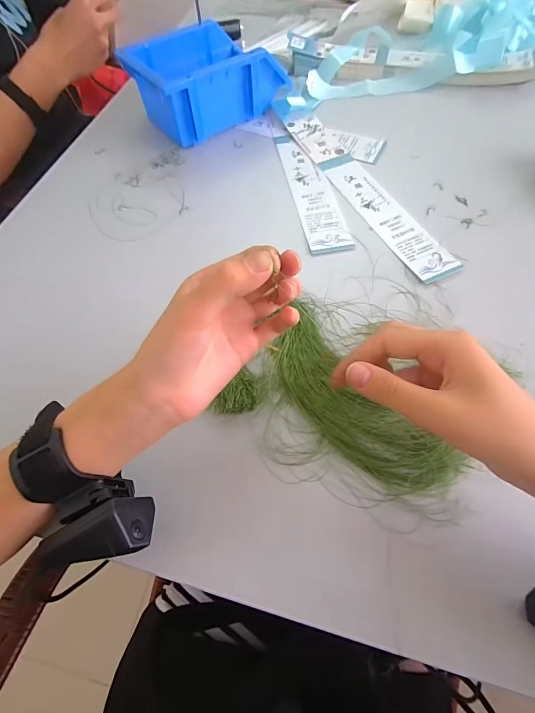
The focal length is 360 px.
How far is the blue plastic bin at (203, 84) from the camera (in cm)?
47.7
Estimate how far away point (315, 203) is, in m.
0.43
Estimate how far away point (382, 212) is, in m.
0.40
